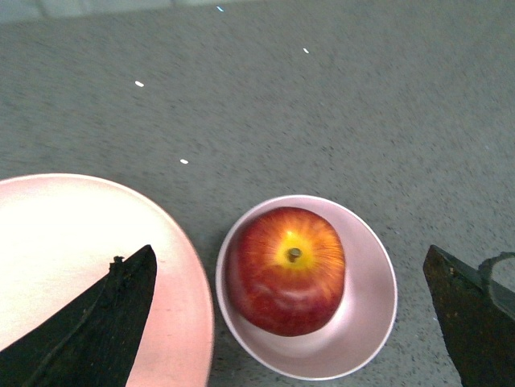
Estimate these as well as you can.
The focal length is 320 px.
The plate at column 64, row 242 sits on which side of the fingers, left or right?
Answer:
Left.
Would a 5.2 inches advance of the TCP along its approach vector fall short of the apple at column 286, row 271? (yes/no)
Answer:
No.
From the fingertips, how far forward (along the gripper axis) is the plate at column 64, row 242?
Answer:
11.0 centimeters.
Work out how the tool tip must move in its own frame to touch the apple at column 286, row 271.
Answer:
Right by 0.6 centimeters, then down by 6.0 centimeters, then forward by 5.8 centimeters.
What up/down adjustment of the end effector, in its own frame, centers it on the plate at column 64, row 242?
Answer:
Down by 8.0 centimeters.
